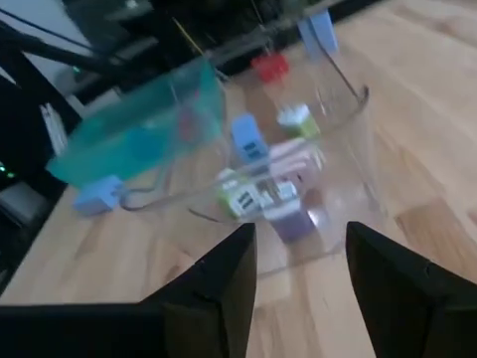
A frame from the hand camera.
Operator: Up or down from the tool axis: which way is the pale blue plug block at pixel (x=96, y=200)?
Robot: down
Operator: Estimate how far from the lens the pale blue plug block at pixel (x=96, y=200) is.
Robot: 42.7 centimetres
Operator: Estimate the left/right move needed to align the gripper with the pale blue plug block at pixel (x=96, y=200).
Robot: 25.0 centimetres left
